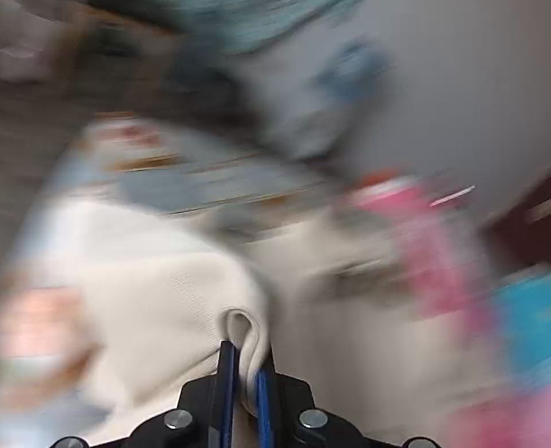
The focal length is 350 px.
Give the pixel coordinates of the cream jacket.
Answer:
(152, 302)

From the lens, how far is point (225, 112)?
1639mm

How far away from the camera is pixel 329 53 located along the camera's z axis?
1.807 meters

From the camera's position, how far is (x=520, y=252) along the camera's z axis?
2570 millimetres

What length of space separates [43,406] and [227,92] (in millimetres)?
1560

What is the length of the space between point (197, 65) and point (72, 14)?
0.674 meters

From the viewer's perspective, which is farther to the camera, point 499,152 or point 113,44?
point 499,152

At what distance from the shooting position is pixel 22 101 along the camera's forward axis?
0.963 m

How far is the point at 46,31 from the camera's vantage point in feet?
3.152

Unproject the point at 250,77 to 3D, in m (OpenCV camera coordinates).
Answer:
(-0.127, -0.829, 1.866)

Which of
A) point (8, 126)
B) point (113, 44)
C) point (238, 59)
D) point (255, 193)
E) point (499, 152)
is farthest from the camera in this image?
point (499, 152)

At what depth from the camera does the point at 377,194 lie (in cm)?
95.3

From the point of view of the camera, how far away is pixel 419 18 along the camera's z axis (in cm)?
163.7

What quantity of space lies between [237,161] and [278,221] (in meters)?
0.127

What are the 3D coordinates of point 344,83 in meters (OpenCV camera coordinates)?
(0.376, -0.752, 1.759)

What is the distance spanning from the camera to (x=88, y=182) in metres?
0.381

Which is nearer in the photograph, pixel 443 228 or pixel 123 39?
pixel 443 228

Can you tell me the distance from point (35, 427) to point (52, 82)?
1359 mm
